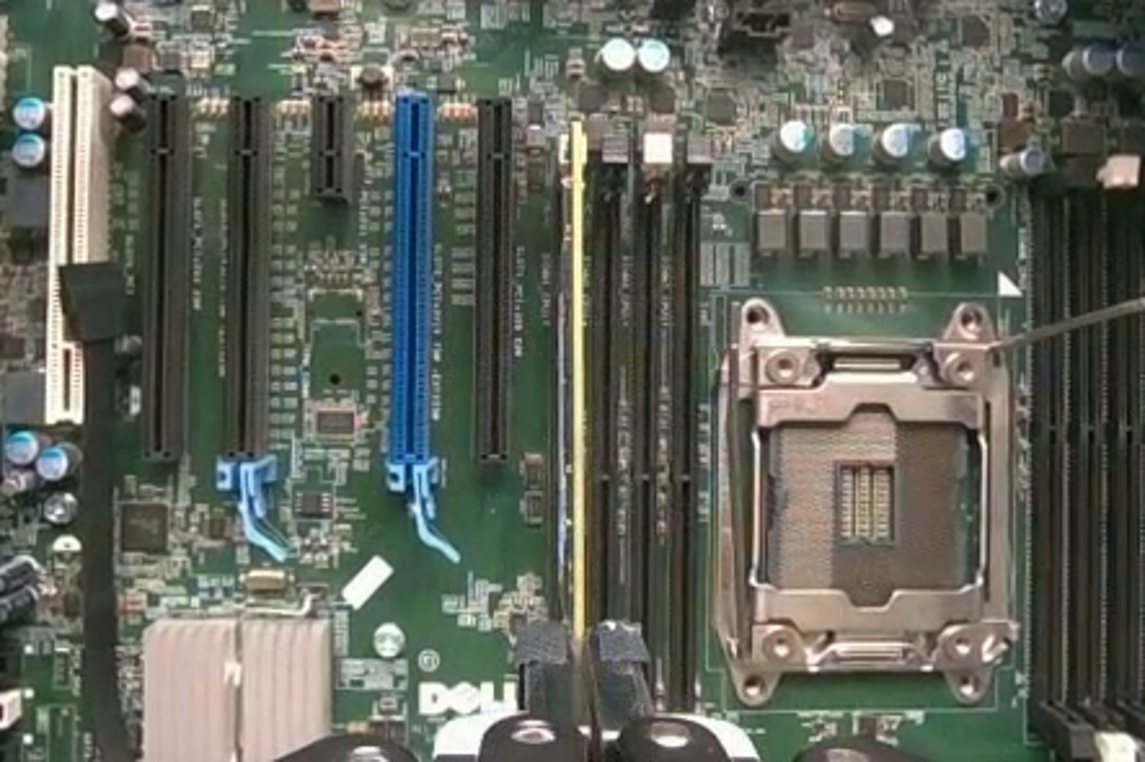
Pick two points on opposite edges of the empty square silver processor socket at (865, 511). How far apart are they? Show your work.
Physical size ≈ 8.3 cm
Edges: (865, 339), (865, 670)
Size in pixels = 670 - 339 = 331 px
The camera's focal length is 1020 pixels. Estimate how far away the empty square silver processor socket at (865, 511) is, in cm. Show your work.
Depth = focal length × physical size / size in pixels = 1020 × 8.3 / 331 = 25.6 cm
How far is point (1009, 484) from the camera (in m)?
0.262
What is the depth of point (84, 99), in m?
0.241
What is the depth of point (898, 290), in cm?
26.2
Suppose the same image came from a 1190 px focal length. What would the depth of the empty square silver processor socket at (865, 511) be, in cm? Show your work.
Depth = focal length × physical size / size in pixels = 1190 × 8.3 / 331 = 29.8 cm
